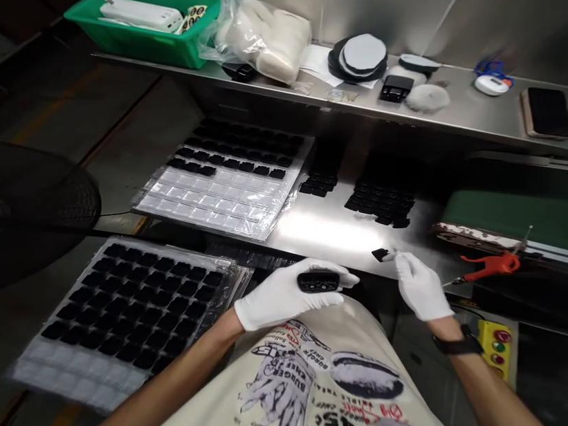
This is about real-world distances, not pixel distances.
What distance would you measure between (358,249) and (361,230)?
0.085 metres

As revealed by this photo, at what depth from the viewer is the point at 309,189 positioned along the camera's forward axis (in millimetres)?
758

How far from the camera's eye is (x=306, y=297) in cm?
27.2

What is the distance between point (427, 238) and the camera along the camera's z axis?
693 mm

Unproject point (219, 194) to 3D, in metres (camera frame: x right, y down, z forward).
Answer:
(-0.218, -0.083, 0.763)

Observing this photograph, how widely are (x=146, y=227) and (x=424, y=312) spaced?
1.777 meters

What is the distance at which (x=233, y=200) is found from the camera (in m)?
0.748

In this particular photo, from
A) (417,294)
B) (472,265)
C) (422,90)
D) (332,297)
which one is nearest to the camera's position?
(332,297)

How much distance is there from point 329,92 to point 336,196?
43.9 centimetres

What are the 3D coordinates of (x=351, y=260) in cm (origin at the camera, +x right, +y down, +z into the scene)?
(22.0, 20.6, 68.8)

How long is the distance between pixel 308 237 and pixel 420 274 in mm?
397

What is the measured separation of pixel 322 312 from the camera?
0.408 metres

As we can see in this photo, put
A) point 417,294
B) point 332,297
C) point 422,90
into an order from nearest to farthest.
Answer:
point 332,297, point 417,294, point 422,90

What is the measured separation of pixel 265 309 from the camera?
274 millimetres

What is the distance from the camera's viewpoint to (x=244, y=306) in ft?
0.942

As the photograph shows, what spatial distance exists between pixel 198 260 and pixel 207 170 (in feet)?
1.359

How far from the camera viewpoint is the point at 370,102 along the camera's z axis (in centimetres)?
40.3

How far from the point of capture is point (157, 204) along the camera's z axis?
76.5cm

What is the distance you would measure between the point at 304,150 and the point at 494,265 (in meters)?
0.716

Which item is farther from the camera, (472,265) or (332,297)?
(472,265)

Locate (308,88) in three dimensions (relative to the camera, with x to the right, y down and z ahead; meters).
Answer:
(0.049, -0.323, 0.416)

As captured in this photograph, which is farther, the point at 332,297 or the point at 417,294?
the point at 417,294

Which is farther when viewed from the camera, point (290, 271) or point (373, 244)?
point (373, 244)
